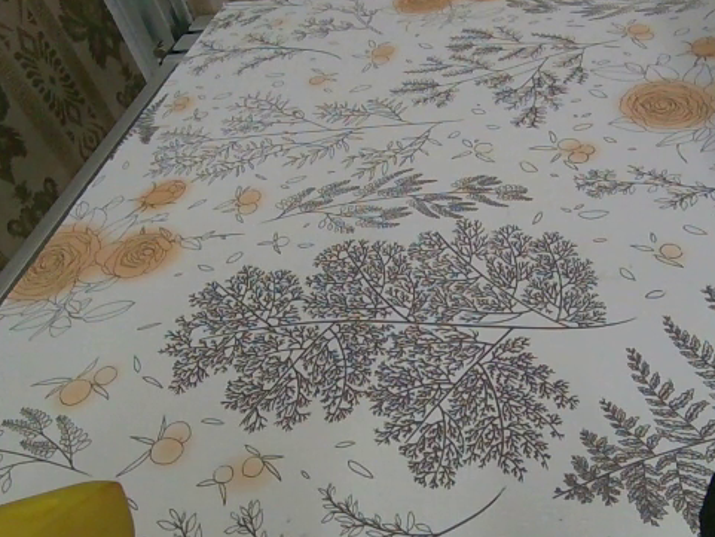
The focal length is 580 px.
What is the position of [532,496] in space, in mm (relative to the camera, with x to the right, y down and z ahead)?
(48, 62, 151)

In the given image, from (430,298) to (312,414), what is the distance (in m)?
0.058

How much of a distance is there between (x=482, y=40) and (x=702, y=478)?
25.8cm

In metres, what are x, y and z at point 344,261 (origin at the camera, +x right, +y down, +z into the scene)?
(-0.005, -0.003, 0.228)

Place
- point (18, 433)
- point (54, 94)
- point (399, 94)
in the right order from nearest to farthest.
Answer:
1. point (18, 433)
2. point (399, 94)
3. point (54, 94)

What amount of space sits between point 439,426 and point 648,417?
0.061 m

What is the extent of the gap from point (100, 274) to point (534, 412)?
0.186 m

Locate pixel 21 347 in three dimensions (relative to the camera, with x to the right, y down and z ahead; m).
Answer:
(-0.129, 0.031, 0.232)

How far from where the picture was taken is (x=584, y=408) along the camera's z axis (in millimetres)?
164

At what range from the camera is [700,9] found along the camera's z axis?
0.994 feet

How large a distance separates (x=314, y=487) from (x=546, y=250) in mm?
116

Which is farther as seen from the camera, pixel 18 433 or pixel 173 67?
pixel 173 67

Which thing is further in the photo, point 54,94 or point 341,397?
point 54,94

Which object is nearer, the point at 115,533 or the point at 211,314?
the point at 115,533

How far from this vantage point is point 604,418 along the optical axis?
16.1 centimetres

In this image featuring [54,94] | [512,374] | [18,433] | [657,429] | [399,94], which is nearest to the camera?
[657,429]

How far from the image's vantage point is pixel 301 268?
0.752ft

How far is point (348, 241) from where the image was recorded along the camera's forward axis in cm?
23.5

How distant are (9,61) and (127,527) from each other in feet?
1.148

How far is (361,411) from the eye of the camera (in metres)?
0.180

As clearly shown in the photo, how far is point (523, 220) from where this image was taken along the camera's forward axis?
222 mm

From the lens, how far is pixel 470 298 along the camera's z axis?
20.2 cm

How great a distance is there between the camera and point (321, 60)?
344 millimetres
